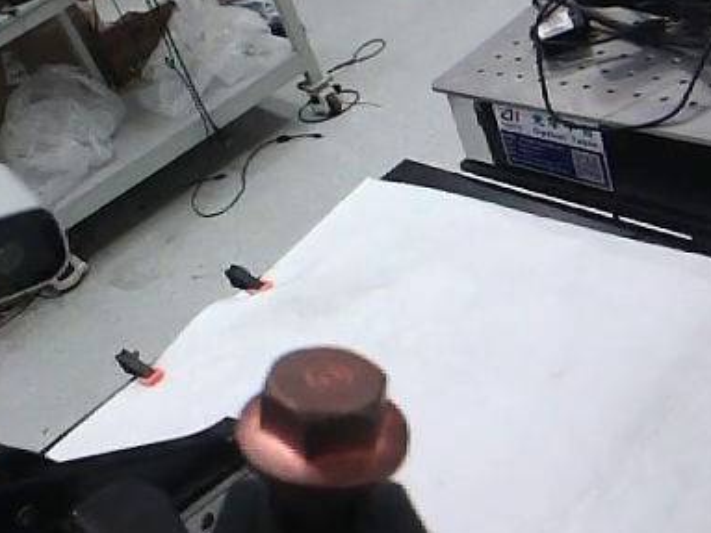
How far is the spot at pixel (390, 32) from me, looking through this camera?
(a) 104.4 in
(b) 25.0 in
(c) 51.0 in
(a)
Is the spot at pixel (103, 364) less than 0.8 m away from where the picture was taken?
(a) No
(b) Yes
(a)
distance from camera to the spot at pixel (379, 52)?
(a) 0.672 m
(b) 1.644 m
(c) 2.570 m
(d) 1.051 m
(c)
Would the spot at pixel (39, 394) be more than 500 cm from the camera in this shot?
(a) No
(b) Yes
(a)
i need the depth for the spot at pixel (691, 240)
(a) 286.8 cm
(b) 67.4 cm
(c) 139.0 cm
(b)
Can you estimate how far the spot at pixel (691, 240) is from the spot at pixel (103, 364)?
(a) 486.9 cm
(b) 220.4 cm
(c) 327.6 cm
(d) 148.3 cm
(d)
